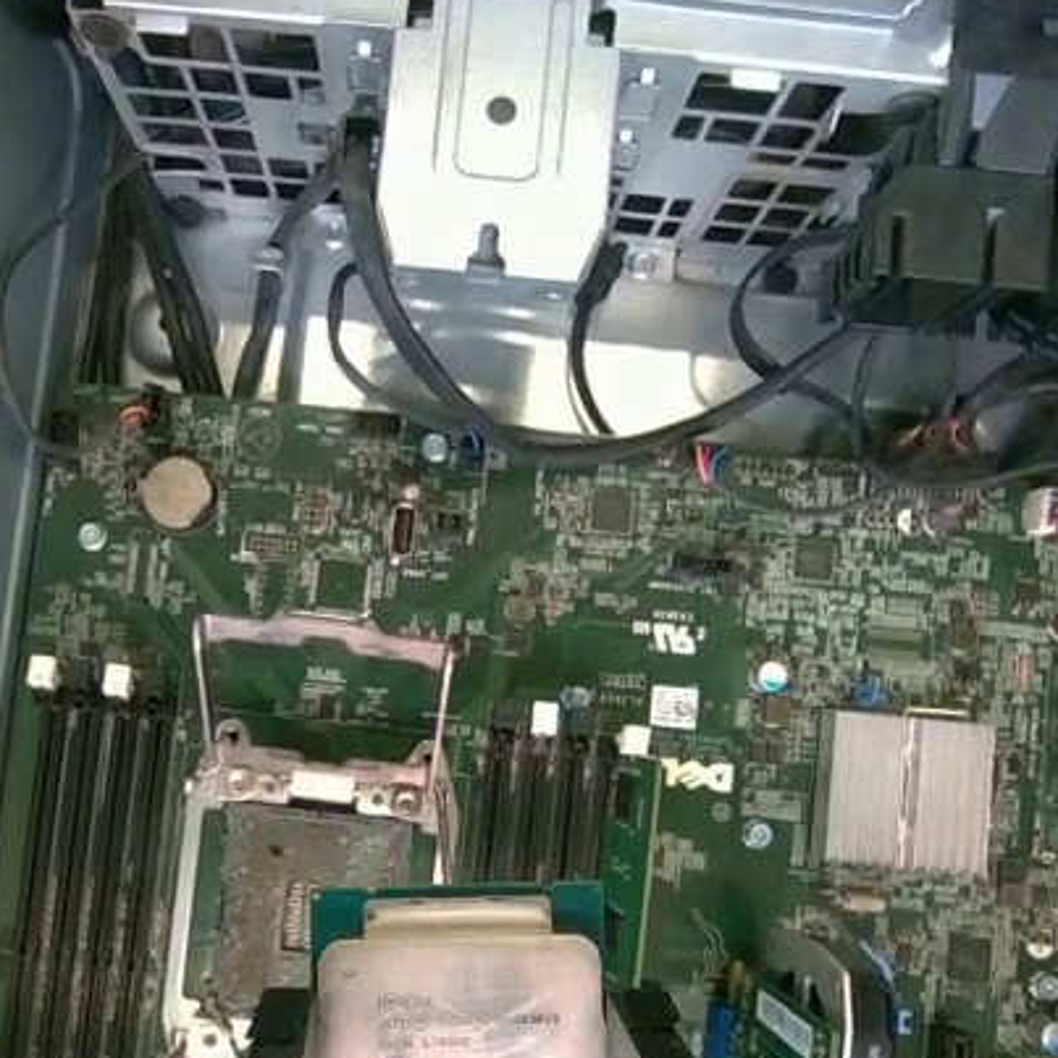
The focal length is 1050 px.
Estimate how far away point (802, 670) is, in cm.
29.1
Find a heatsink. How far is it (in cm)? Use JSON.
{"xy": [901, 804], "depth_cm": 27.8}
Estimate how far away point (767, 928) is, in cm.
28.6
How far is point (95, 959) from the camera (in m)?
0.29
